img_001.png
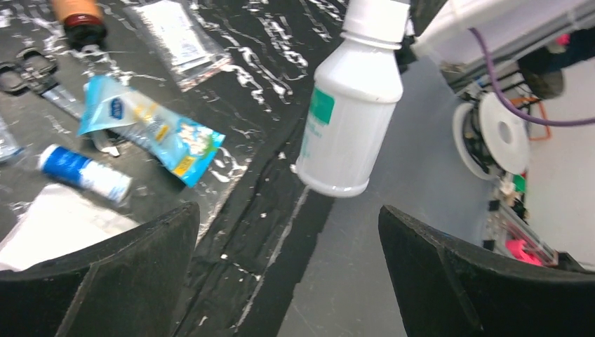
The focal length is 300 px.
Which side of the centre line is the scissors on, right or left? left
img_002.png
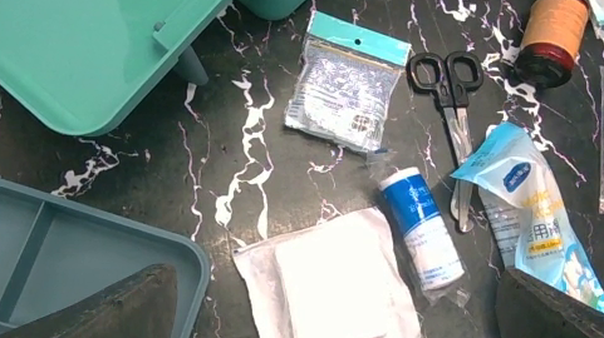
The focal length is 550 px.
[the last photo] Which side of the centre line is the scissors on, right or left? right
